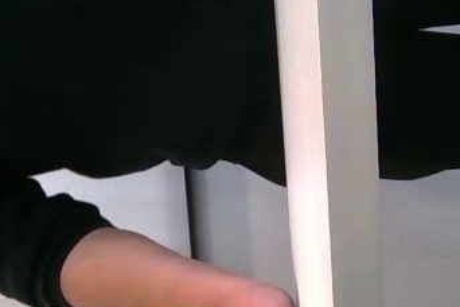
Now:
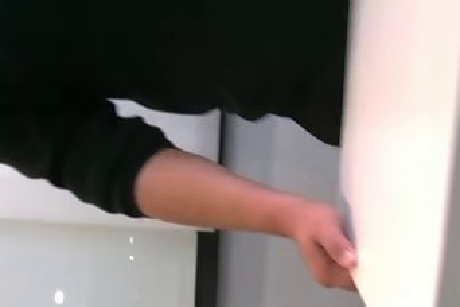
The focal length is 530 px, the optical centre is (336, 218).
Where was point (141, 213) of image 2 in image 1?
[71, 306]
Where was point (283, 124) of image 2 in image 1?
hidden
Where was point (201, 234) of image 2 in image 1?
hidden
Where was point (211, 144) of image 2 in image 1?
[181, 193]
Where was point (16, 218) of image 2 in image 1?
out of view
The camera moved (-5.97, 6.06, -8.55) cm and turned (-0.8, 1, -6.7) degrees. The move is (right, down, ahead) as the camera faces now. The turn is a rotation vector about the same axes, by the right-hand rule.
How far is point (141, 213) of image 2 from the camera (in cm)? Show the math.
In image 1: (71, 306)
Lens distortion: small
Corrected for the turn = (71, 306) rotated by (0.8, -1, 6.7) degrees = (52, 267)
Shift in x = 52 − 141 = -89 px
Pixels from centre = 52 − 336 = -284 px
Depth = (focal length × move right − pixels from centre × move ahead) ÷ shift = (530 × (-5.97) − (-284) × (-8.55)) ÷ (-89) = (-3164.1 − 2428.2) ÷ (-89) = -5592.3 ÷ (-89) = 62.8 cm
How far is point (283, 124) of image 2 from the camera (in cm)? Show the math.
In image 1: hidden, so can't triangulate
Depth by eye ≈ 127.2 cm
